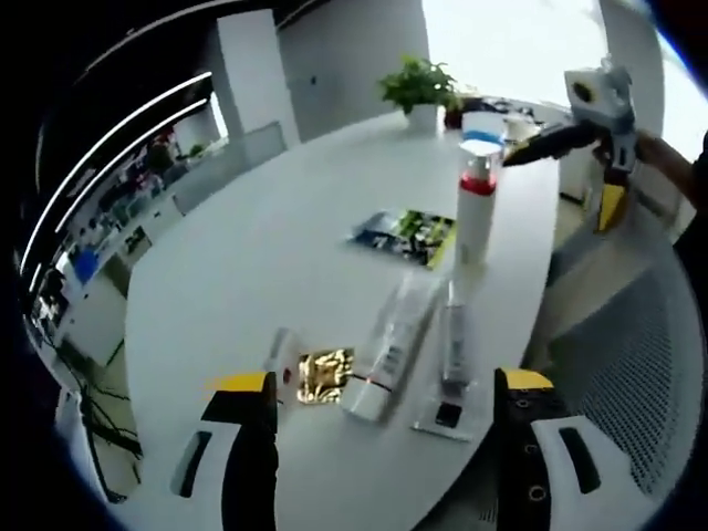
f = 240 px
1. I wonder if the surface at 263,216 is further away from the camera than the surface at 202,127. (yes/no)
no
2. Depth reading at the surface at 214,111 in cm? A rough figure will do. Don't use digits.
two hundred eighty-nine centimetres
3. Which object, the surface at 315,412 or the surface at 563,166, has more distance to the camera?
the surface at 563,166
4. Find the distance between the surface at 483,434 and the camera. Measure in cm. A rough figure will do. Don't use digits.
sixteen centimetres
5. the camera and the surface at 288,152 less than 190 centimetres apart? (yes/no)
yes
